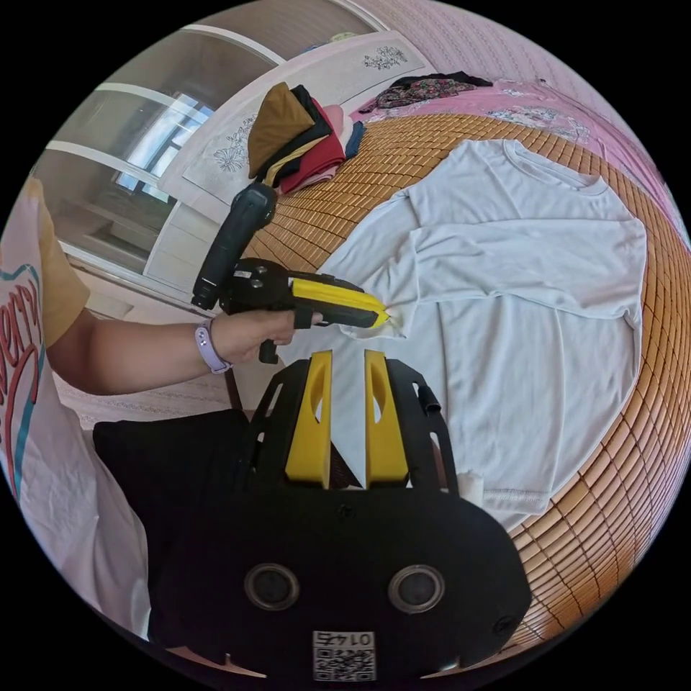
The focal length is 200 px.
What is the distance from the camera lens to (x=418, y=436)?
0.226ft

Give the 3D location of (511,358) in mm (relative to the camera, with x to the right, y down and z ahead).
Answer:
(157, 6, 155)

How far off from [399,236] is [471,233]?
0.105 metres

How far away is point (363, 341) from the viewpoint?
0.845 feet

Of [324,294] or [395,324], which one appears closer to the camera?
[324,294]

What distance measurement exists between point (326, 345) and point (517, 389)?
244 mm

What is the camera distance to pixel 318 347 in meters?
0.303

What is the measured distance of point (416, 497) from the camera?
46mm

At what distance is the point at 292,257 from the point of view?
0.414m

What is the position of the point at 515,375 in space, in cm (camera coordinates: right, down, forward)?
(15.7, 2.1, 15.0)

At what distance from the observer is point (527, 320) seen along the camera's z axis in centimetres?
15.2

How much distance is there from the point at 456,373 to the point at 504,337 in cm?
6.2

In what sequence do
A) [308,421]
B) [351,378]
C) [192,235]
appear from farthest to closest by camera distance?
[192,235] > [351,378] > [308,421]

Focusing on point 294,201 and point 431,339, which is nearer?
point 431,339

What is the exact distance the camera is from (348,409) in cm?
25.0

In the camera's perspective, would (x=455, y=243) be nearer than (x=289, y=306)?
No

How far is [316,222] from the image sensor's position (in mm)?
402

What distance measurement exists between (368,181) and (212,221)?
33.42 inches

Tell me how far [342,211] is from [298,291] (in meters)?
0.309

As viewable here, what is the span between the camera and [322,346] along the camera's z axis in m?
0.298

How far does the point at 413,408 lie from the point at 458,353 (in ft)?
0.459

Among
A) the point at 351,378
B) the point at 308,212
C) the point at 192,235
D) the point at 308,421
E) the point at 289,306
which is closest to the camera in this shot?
the point at 308,421

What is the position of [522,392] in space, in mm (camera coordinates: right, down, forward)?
(161, 37, 143)
